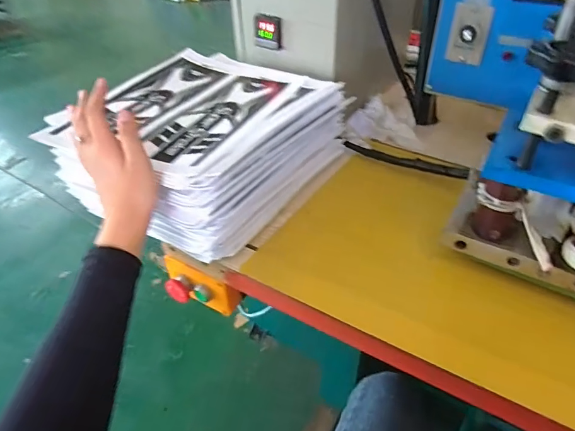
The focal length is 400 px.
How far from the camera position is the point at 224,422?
44.74 inches

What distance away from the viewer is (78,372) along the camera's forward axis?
35.5 cm

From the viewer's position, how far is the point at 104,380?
36.3 cm

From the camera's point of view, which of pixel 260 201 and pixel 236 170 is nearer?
pixel 236 170

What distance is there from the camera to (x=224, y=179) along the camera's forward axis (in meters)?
0.44

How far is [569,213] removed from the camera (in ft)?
1.48

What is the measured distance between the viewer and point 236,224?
0.49 meters

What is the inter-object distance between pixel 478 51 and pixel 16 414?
0.72 metres

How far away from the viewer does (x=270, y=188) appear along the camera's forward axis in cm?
53.4

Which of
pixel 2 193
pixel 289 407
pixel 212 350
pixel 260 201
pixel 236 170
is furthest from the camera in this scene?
pixel 2 193

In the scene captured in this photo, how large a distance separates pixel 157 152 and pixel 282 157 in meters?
0.15

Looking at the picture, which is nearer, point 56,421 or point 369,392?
point 56,421

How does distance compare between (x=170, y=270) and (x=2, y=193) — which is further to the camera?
(x=2, y=193)

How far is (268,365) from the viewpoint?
1273 millimetres

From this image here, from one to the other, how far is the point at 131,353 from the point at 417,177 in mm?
1080

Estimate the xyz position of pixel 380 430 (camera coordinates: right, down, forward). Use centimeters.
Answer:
(13.5, 31.2, 56.8)

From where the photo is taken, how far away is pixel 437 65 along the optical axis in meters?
0.66

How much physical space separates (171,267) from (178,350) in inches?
33.04

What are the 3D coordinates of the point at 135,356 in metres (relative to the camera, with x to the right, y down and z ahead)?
(-0.473, 0.440, 1.292)

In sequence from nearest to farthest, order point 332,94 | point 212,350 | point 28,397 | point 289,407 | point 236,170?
point 28,397 < point 236,170 < point 332,94 < point 289,407 < point 212,350

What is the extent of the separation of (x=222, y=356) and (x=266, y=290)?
0.92 meters

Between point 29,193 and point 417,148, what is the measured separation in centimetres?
211.5

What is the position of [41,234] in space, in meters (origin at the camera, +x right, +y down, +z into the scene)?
(-1.007, 0.076, 1.737)
